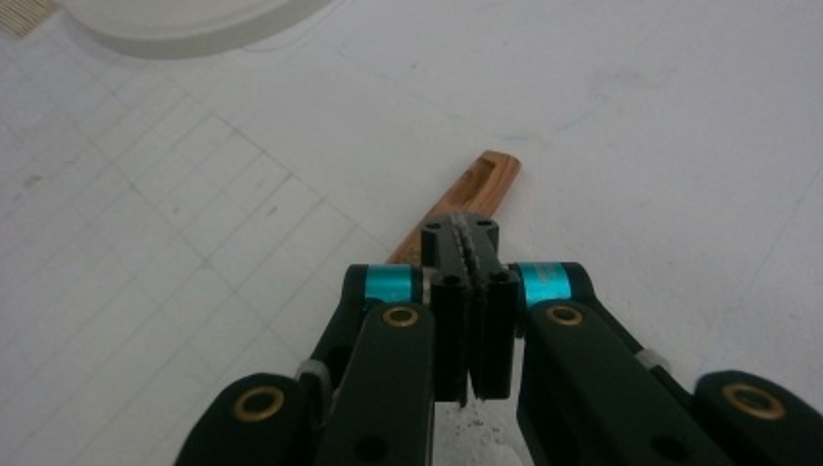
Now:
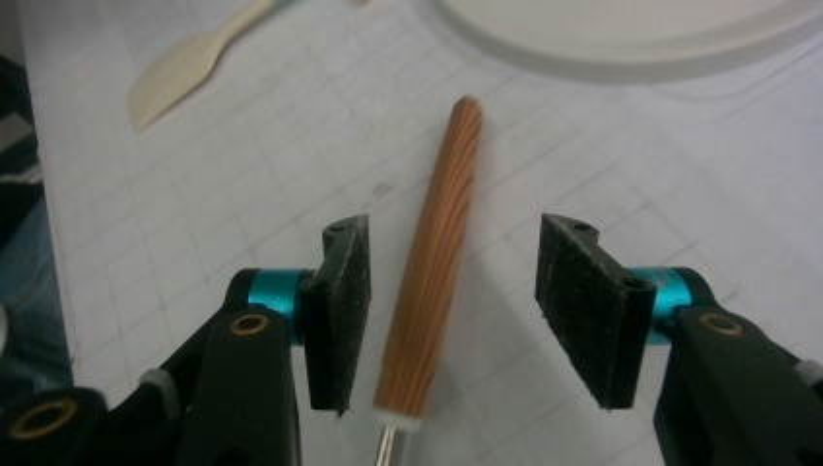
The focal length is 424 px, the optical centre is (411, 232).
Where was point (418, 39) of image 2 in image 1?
[69, 55]
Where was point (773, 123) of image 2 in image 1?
[318, 53]
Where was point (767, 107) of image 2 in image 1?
[315, 43]
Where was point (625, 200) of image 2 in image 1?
[220, 133]
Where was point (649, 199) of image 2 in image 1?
[236, 127]
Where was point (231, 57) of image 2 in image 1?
out of view
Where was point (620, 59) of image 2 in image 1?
[203, 31]
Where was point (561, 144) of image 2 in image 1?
[176, 106]
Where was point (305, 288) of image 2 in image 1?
on the gripper
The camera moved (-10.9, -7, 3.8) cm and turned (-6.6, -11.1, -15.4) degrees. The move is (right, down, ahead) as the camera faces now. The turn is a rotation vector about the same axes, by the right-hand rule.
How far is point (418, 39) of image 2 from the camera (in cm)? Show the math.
Match in image 1: (69, 55)
Lens distortion: small
With the camera's turn undone = (69, 55) rotated by (6.6, 11.1, 15.4) degrees = (230, -52)
Disparity in x = 230 - 418 = -188 px
Pixels from centre = 230 - 411 = -181 px
Depth = (focal length * move right - pixels from centre * move ahead) / disparity = (424 * (-10.9) - (-181) * 3.8) / (-188) = (-4621.6 - (-687.8)) / (-188) = -3933.8 / (-188) = 20.9 cm
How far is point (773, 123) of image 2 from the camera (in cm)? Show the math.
Match in image 1: (318, 53)
Lens distortion: small
With the camera's turn undone = (318, 53) rotated by (6.6, 11.1, 15.4) degrees = (457, -13)
Disparity in x = 457 - 773 = -316 px
Pixels from centre = 457 - 411 = 46 px
Depth = (focal length * move right - pixels from centre * move ahead) / disparity = (424 * (-10.9) - 46 * 3.8) / (-316) = (-4621.6 - 174.8) / (-316) = -4796.4 / (-316) = 15.2 cm
